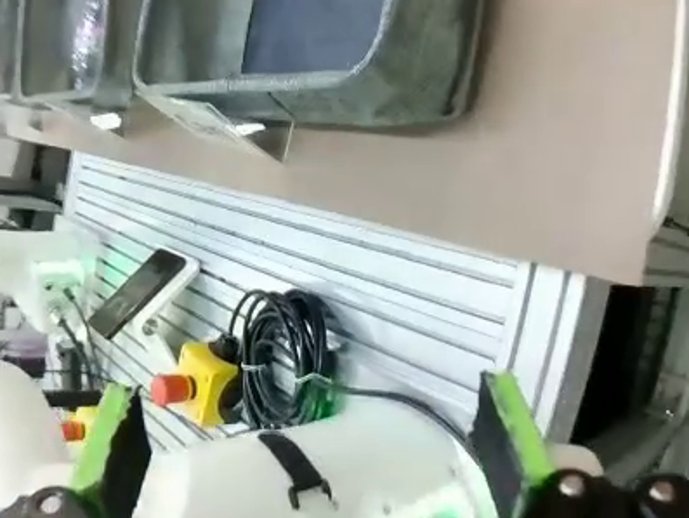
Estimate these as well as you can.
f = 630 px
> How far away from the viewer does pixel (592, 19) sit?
0.304 metres
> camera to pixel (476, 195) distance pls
0.359 metres
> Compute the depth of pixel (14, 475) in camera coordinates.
0.286 metres
